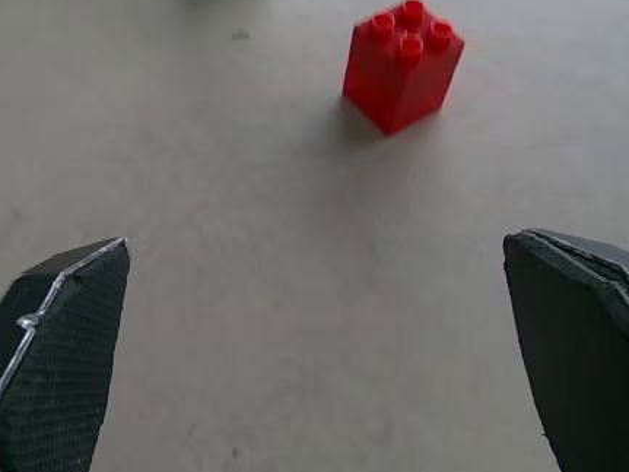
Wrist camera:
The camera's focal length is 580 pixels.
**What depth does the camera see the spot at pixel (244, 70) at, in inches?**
9.5

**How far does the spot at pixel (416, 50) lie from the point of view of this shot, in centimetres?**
20.9

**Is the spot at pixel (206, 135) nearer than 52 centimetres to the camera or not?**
Yep.

